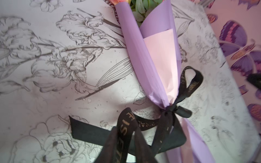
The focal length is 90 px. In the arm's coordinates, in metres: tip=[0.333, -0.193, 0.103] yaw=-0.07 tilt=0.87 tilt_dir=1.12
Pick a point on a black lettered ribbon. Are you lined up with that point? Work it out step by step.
Black lettered ribbon: pixel (169, 110)
Spot straight below the gripper: (124, 132)
Error right in the picture ≈ 0.120 m
Error up in the picture ≈ 0.021 m
Picture right, in the arm's axes = (cos(yaw), sin(yaw)) = (cos(-0.07), sin(-0.07)) = (0.998, -0.070)
Picture up, in the arm's axes = (-sin(yaw), cos(yaw)) = (0.070, 0.998)
Move = error right * picture right + error up * picture up = 0.120 * (0.998, -0.070) + 0.021 * (0.070, 0.998) = (0.121, 0.013) m
New position = tip + move = (0.333, -0.193) + (0.121, 0.013) = (0.454, -0.180) m
Length of the move = sqrt(0.121^2 + 0.013^2) = 0.122 m
Lined up (within 0.02 m)? 0.122 >= 0.02, so no
